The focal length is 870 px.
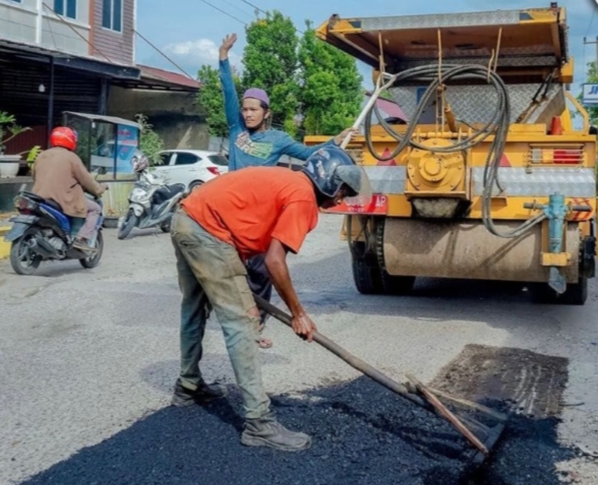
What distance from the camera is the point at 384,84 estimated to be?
7.79m

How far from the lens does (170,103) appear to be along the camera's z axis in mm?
22906

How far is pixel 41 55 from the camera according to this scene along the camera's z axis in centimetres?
1510

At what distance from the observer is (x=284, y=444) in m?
4.09

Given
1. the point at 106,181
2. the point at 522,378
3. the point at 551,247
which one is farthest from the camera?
the point at 106,181

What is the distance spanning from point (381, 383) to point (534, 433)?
901mm

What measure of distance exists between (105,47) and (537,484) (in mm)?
18671

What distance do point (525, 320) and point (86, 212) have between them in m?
4.95

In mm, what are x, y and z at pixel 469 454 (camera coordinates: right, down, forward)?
(807, 1003, 4117)

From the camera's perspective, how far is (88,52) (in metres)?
19.9

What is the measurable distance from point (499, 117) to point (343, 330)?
208 centimetres

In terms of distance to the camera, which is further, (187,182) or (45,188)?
(187,182)

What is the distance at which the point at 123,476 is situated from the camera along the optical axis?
377cm

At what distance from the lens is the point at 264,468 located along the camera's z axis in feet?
12.8

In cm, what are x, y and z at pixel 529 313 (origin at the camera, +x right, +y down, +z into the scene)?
(214, 66, 809)

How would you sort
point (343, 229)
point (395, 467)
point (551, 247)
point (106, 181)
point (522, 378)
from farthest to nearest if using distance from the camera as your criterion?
point (106, 181)
point (343, 229)
point (551, 247)
point (522, 378)
point (395, 467)

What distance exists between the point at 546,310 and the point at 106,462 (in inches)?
211

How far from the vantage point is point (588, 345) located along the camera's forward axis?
266 inches

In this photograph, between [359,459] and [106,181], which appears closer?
[359,459]

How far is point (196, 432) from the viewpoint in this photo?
170 inches

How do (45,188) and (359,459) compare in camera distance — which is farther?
(45,188)

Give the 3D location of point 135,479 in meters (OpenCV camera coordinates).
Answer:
(-0.70, 1.02, 3.74)

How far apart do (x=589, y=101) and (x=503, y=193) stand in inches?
456
